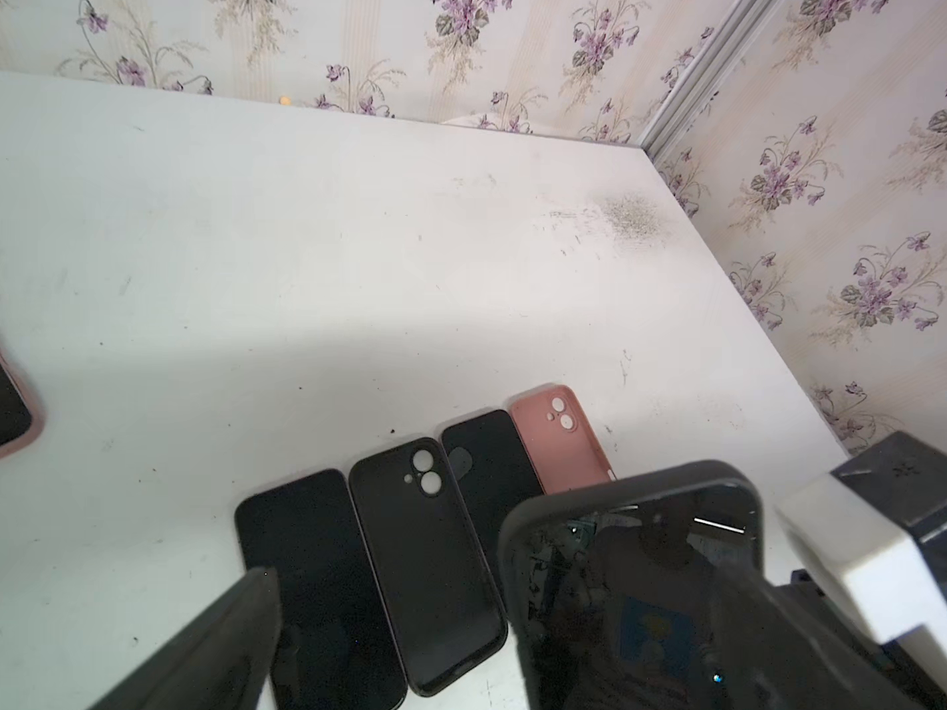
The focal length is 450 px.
(1) Would you agree or disagree with calling it a mistake to say the bare black phone is left of the gripper from the camera's view?
(A) disagree
(B) agree
Solution: A
(2) Suppose the bare black phone and a cup placed at the exact middle of the image trade positions. Which way does the cup travel, left or right?
(A) right
(B) left
Solution: B
